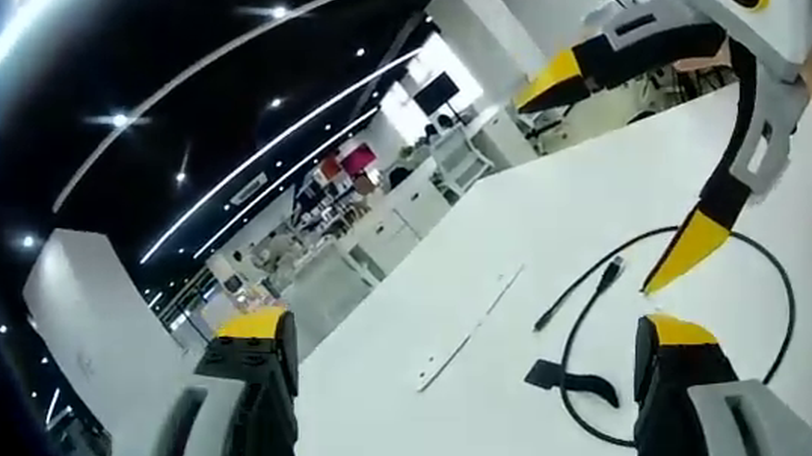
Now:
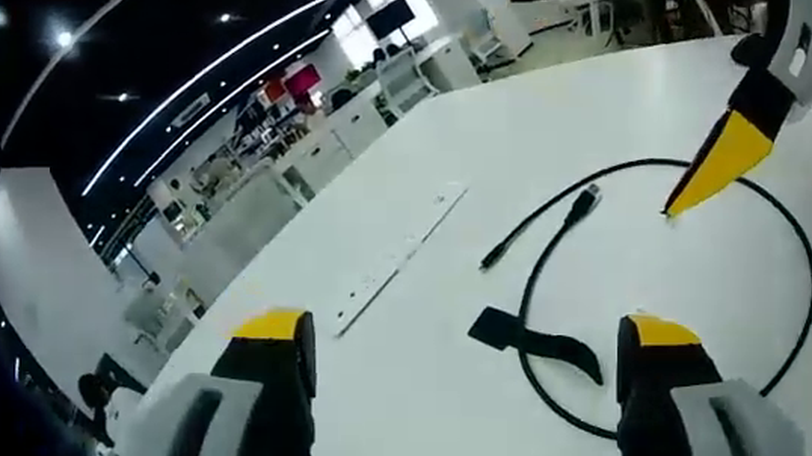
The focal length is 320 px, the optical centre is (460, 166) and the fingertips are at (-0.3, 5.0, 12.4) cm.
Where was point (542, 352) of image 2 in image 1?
[578, 388]
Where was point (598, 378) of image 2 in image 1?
[615, 403]
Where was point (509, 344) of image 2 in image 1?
[553, 384]
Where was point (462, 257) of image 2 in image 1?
[519, 323]
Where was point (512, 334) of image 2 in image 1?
[556, 377]
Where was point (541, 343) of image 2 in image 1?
[577, 382]
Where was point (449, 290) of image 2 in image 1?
[508, 350]
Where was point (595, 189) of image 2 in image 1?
[619, 260]
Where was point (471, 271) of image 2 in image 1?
[526, 333]
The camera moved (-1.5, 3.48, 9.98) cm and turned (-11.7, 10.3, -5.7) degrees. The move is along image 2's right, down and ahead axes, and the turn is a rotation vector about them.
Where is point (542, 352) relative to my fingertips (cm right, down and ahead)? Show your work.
Match in image 1: (578, 388)
Lens distortion: too large to triangulate
Depth by eye ≈ 21.4 cm
Right of the camera ≈ 6.5 cm
Down from the camera ≈ 14.6 cm
Offset = (right, down, depth) - fingertips = (6.5, 14.6, 21.4) - (-0.3, 5.0, 12.4) = (6.8, 9.6, 9.0) cm
Would the fingertips close on that exact spot? no
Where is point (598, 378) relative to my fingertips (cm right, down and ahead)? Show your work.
Match in image 1: (615, 403)
Lens distortion: too large to triangulate
Depth by eye ≈ 16.5 cm
Right of the camera ≈ 9.3 cm
Down from the camera ≈ 14.2 cm
Offset = (right, down, depth) - fingertips = (9.3, 14.2, 16.5) - (-0.3, 5.0, 12.4) = (9.6, 9.2, 4.1) cm
Would the fingertips close on that exact spot? no
